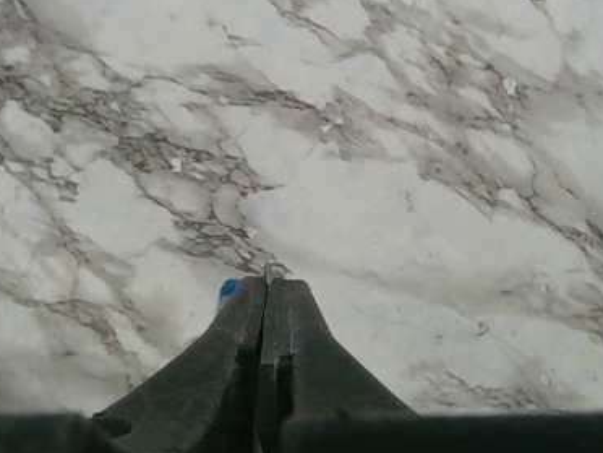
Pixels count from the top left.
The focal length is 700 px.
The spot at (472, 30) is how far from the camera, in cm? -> about 43.3 cm
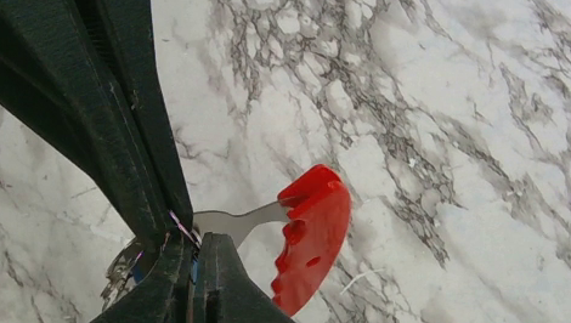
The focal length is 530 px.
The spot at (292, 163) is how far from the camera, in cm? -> about 44.1 cm
